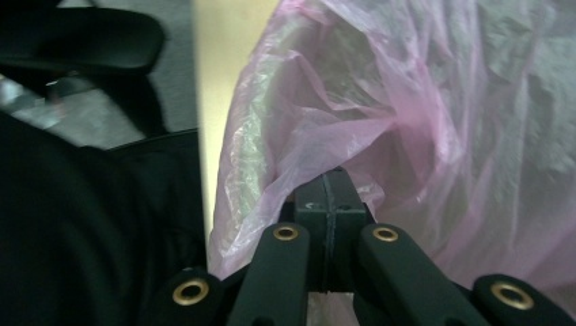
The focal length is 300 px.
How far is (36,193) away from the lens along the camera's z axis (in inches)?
11.77

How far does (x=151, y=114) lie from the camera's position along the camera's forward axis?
543 millimetres

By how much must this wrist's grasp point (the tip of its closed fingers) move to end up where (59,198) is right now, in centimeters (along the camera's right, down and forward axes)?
(-25.3, 3.2, 20.1)

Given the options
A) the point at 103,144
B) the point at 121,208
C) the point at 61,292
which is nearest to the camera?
the point at 61,292

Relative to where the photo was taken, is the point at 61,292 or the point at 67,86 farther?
the point at 67,86

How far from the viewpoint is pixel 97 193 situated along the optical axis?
1.138 ft

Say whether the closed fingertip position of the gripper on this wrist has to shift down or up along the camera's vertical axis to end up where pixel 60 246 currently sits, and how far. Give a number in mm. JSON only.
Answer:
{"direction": "down", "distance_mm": 79}

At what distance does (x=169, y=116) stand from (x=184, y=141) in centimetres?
73.7

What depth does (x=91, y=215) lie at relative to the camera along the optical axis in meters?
0.328

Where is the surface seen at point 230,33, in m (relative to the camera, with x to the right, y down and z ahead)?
(-0.072, -0.164, 0.373)

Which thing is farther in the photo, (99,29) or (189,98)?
(189,98)

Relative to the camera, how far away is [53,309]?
0.281m

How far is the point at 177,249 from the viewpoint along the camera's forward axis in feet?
1.309

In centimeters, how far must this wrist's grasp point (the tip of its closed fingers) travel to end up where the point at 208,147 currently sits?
22.7

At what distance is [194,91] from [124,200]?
0.879m

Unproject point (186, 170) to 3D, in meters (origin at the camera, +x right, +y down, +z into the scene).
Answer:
(-0.146, 0.011, 0.429)

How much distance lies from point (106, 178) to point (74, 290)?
0.135 meters

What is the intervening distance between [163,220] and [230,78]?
21.3cm

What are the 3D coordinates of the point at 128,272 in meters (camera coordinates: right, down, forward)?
(-0.184, 0.127, 0.340)

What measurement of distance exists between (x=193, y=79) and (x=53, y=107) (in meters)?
0.610

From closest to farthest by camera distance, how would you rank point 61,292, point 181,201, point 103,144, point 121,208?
1. point 61,292
2. point 121,208
3. point 181,201
4. point 103,144

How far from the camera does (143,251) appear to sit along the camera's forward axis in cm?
36.0

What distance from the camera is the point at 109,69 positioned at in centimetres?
37.2

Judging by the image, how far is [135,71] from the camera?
0.369 meters

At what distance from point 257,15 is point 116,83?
244mm

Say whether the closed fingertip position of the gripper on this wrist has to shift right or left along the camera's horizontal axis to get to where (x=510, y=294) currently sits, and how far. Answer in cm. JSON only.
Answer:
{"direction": "right", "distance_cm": 3.4}

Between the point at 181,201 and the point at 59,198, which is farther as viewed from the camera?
the point at 181,201
